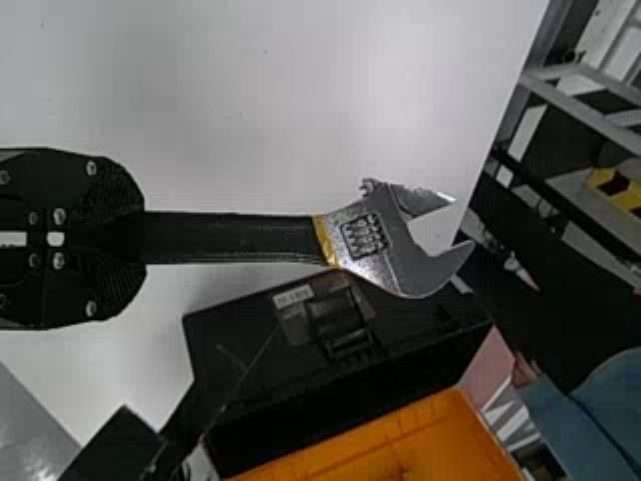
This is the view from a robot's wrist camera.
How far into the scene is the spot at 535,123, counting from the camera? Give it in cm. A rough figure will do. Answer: 181 centimetres
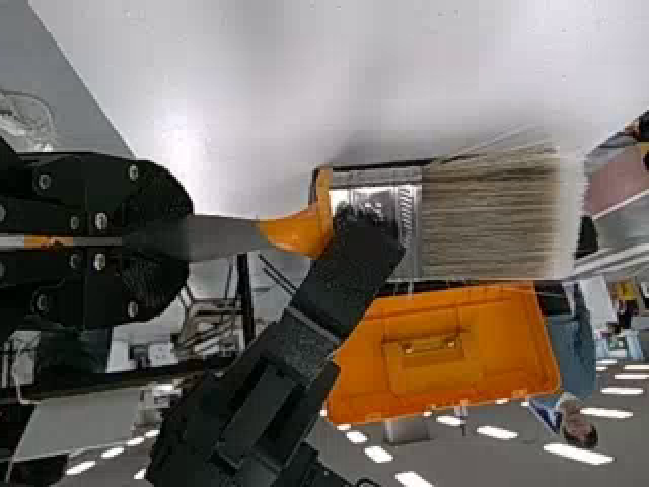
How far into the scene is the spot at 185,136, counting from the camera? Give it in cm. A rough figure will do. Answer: 44 centimetres
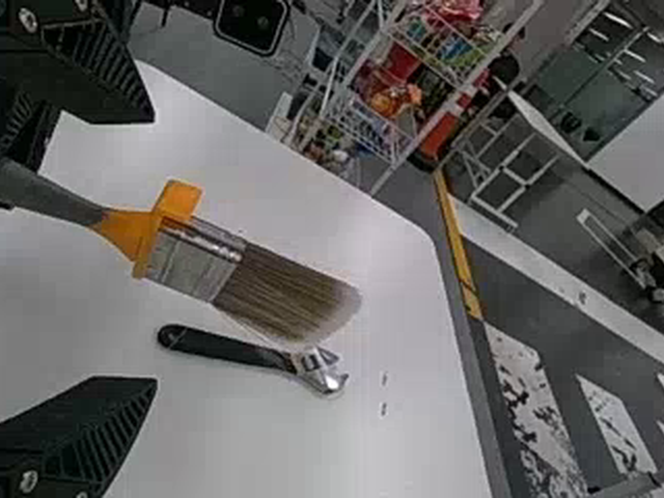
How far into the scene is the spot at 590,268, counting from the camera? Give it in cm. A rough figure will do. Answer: 430 centimetres
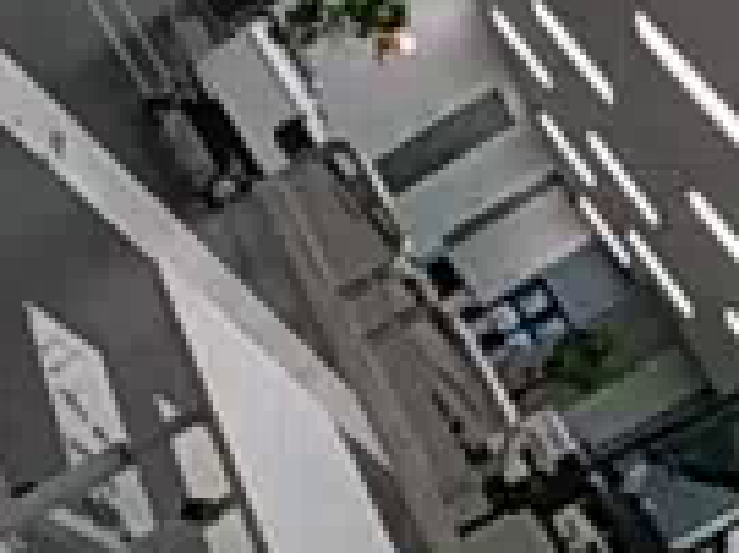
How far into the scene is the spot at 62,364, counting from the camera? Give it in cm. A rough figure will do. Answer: 305 centimetres
